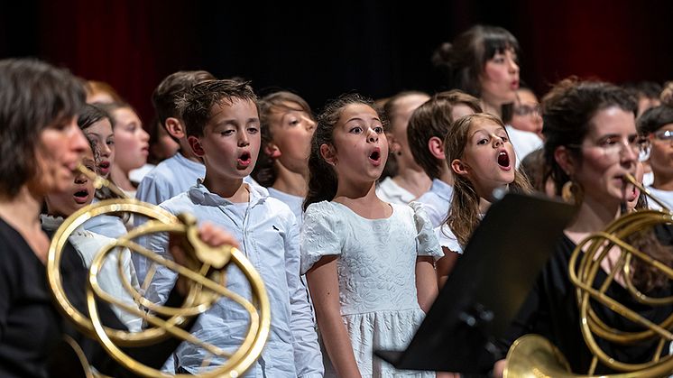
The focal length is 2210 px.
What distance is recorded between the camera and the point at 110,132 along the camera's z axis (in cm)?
729

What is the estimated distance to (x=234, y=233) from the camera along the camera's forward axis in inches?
233

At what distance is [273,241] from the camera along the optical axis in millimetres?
6000

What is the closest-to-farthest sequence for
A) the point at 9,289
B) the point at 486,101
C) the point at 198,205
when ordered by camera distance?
1. the point at 9,289
2. the point at 198,205
3. the point at 486,101

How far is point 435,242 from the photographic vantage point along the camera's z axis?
637cm

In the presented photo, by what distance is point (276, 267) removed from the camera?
5.96 m

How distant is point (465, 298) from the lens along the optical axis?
4148mm

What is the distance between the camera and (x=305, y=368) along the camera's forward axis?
19.7 feet

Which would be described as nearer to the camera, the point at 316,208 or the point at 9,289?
the point at 9,289

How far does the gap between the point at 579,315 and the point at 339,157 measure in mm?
1991

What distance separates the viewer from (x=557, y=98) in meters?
5.20

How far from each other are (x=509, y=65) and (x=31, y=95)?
5.96m

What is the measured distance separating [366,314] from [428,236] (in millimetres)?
342

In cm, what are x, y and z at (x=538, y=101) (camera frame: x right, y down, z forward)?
(103, -45, 1127)

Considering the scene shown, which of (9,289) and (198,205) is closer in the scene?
(9,289)

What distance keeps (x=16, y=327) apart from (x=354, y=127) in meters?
2.83

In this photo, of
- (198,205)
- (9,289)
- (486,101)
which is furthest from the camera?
(486,101)

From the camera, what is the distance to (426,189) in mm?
8695

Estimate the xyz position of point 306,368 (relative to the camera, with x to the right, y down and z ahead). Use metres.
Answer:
(-0.08, 0.49, 6.00)

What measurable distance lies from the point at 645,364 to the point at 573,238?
59 centimetres

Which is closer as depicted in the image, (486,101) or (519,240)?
(519,240)

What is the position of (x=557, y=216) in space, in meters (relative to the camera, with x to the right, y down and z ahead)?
(0.42, 0.05, 4.20)

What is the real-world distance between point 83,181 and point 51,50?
18.2 feet
